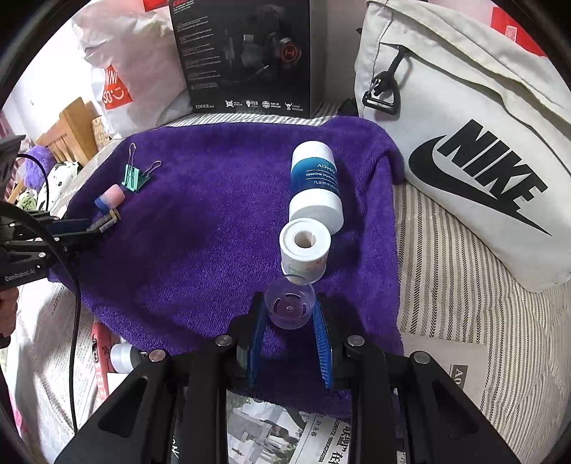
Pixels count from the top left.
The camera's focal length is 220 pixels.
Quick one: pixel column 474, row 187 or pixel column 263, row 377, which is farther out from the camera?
pixel column 474, row 187
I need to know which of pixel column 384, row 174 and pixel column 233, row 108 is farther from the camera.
pixel column 233, row 108
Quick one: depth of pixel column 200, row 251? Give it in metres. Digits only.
0.153
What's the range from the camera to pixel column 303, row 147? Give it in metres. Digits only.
0.163
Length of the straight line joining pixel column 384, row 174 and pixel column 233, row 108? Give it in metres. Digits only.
0.264
